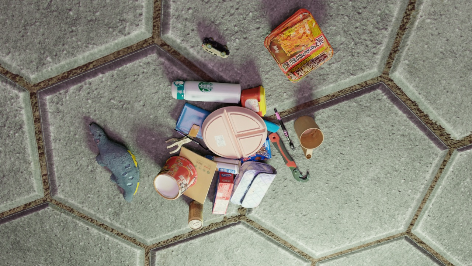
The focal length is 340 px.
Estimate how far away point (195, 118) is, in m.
1.17
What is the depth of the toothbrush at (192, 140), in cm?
121.2
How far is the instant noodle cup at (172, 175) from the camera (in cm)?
122.6
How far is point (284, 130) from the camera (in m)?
1.23
